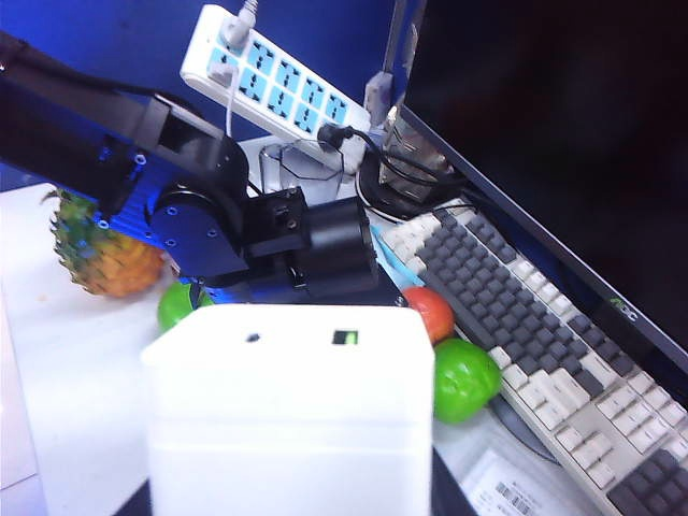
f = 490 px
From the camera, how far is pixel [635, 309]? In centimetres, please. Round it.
About 39 cm.

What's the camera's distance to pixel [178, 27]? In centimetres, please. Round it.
58 cm.

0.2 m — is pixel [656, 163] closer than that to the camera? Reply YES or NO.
NO

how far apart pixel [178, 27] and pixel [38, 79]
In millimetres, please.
Best guess: 419 mm.

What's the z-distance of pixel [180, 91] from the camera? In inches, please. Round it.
I'd estimate 25 in.

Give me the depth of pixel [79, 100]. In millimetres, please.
Approximately 224 mm.

